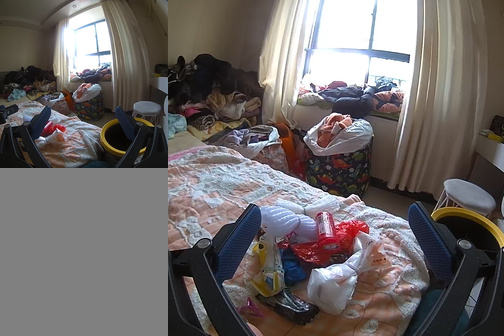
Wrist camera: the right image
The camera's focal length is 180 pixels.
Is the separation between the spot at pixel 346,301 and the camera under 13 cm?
no
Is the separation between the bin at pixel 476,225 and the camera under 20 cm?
no
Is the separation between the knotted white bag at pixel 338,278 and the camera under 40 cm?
yes
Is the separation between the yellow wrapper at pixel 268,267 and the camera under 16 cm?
no
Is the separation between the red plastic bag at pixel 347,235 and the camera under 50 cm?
yes
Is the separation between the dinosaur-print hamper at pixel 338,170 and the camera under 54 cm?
no
